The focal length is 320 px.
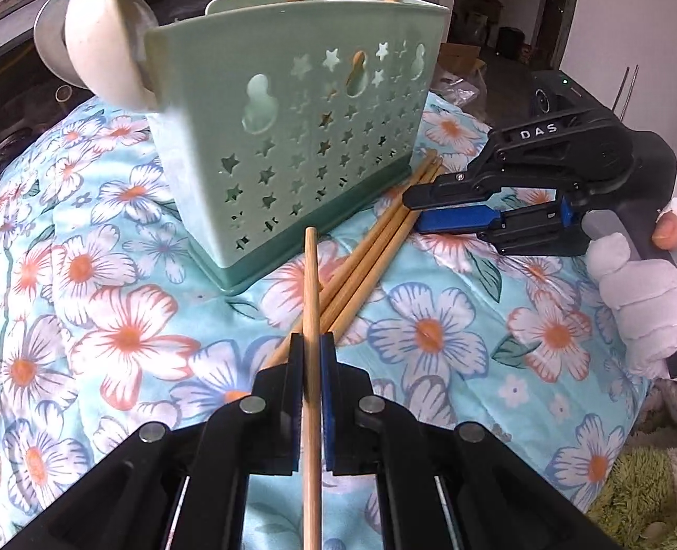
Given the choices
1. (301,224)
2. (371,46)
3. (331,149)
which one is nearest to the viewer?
(371,46)

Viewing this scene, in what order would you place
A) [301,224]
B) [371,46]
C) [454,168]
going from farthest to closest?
[454,168], [301,224], [371,46]

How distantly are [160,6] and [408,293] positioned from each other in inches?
23.75

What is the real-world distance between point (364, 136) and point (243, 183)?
8.6 centimetres

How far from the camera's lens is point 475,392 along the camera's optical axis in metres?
0.148

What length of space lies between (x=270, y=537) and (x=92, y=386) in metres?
0.110

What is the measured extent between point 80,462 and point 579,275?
0.340 meters

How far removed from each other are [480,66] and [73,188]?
152.6 cm

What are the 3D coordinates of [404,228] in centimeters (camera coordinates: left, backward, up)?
(-4.4, -20.7, 3.0)

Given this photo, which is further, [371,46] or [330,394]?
[371,46]

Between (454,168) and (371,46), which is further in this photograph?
(454,168)

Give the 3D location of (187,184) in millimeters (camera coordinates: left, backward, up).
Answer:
(63, -122, 38)

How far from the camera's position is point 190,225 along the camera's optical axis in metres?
0.161

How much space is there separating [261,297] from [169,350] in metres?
0.056

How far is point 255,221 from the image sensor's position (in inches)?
6.21

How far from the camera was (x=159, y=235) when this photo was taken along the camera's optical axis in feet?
0.608

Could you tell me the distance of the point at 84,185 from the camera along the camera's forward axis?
19.4 centimetres

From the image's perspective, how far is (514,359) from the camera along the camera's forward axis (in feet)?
0.527

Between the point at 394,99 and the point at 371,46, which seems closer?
the point at 371,46

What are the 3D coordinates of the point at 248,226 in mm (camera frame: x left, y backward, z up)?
(45, -155, 24)

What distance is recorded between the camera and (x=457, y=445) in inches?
2.54

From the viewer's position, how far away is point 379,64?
0.472ft

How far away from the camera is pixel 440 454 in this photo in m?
0.068
